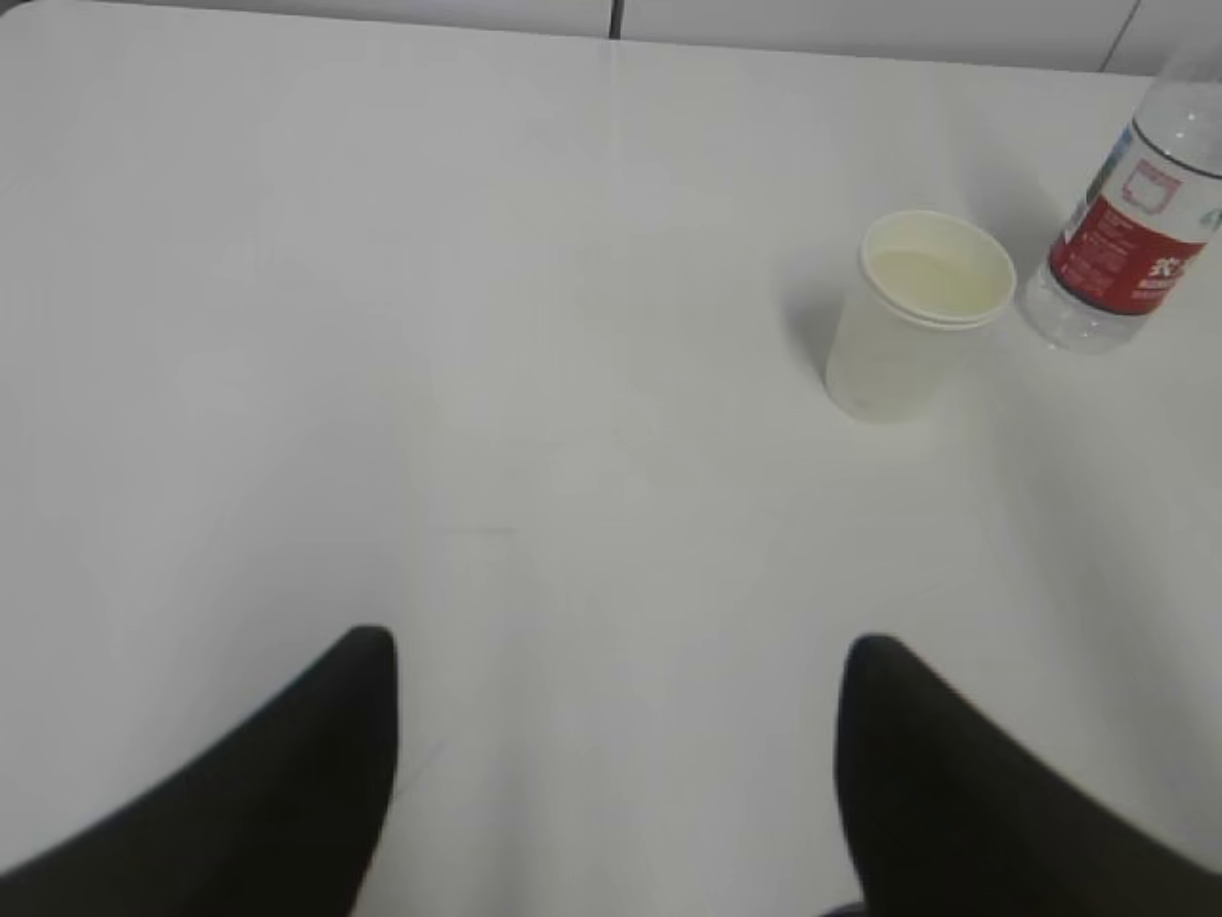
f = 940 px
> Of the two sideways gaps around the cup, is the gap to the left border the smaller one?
no
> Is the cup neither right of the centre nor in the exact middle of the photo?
no
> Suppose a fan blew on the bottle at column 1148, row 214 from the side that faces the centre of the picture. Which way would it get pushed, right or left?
right
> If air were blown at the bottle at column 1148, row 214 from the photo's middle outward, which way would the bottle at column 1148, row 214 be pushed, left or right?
right
